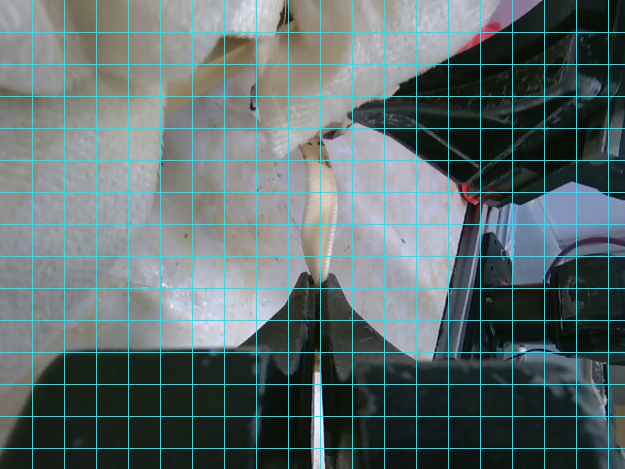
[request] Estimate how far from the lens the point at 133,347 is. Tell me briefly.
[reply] 16.7 cm from the camera.
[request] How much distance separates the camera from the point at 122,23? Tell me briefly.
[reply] About 5.8 cm from the camera.
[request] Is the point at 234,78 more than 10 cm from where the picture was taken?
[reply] Yep.
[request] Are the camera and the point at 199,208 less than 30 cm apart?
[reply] Yep.
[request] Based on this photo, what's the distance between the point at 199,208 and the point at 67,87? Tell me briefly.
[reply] Somewhere around 13.6 cm.
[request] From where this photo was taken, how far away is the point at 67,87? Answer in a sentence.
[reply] It's 6.7 cm away.
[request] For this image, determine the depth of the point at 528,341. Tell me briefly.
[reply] Roughly 38.2 cm.
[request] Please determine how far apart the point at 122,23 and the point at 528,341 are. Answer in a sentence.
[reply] That's roughly 42.9 cm.
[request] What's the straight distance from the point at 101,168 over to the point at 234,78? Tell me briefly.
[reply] About 18.1 cm.
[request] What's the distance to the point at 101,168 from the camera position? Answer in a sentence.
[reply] It's about 7.3 cm away.
